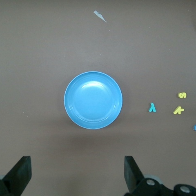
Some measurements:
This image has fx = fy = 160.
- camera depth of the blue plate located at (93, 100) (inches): 22
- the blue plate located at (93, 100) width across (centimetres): 20
